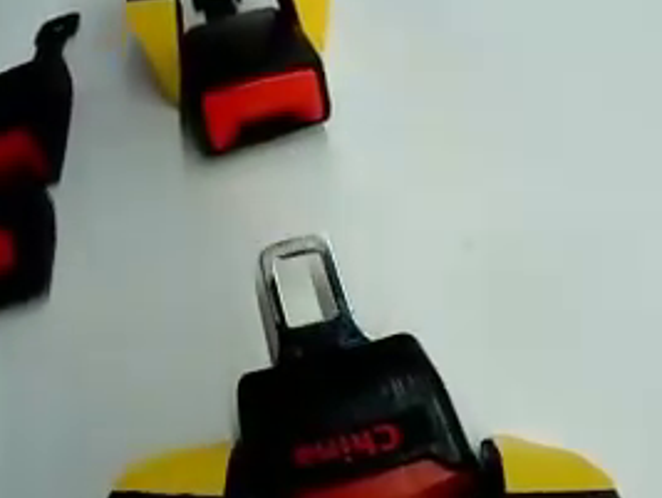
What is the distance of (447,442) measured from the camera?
10.5cm

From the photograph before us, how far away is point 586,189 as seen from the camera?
0.590 feet

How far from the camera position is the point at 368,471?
0.102 meters

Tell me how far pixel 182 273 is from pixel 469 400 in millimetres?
98

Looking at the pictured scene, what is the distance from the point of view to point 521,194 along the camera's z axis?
0.590 ft

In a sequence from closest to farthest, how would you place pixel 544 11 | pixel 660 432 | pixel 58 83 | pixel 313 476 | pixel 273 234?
pixel 313 476, pixel 660 432, pixel 273 234, pixel 58 83, pixel 544 11

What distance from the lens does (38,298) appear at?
16.4 centimetres

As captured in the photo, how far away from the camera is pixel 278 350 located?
141 mm

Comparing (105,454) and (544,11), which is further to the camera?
(544,11)

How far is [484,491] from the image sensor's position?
9.8 centimetres

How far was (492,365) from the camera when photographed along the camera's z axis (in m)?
0.143

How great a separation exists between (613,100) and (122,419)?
0.774 feet

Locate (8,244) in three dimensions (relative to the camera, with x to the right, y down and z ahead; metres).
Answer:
(-0.103, 0.000, 0.145)

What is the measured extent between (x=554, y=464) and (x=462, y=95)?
0.543 ft

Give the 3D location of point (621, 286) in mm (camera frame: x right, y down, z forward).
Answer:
(96, 13, 155)

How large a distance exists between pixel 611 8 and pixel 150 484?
0.331 metres

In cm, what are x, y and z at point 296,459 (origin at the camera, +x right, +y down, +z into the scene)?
(-0.7, 4.4, 10.4)

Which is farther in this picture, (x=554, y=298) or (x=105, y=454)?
(x=554, y=298)

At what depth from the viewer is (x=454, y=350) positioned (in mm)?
147

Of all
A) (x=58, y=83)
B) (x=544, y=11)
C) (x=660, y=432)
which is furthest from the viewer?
(x=544, y=11)

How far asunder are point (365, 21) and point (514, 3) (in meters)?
0.091

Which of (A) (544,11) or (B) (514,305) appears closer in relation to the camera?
(B) (514,305)

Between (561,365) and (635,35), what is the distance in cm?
21.6
